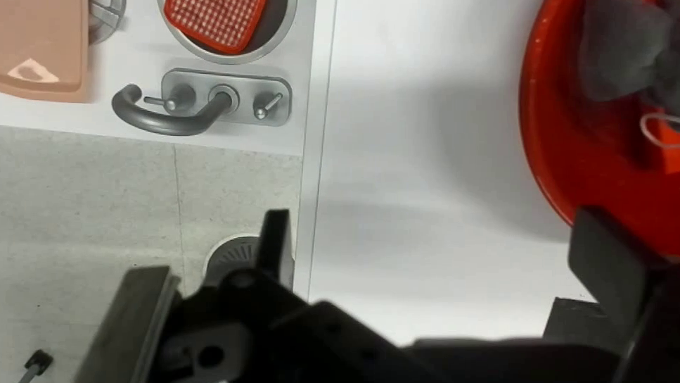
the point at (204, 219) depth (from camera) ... 122 centimeters
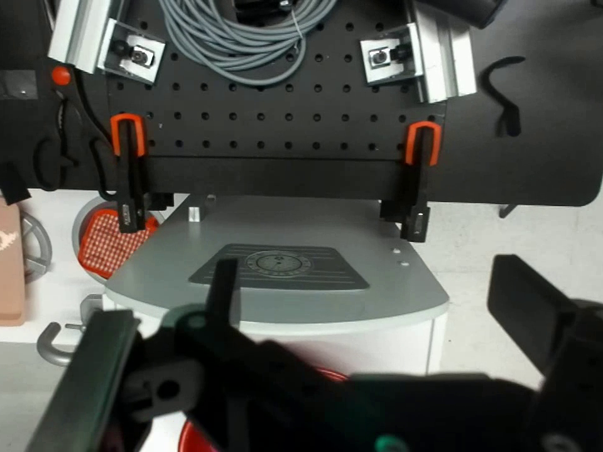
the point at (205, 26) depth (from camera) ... 38 centimeters
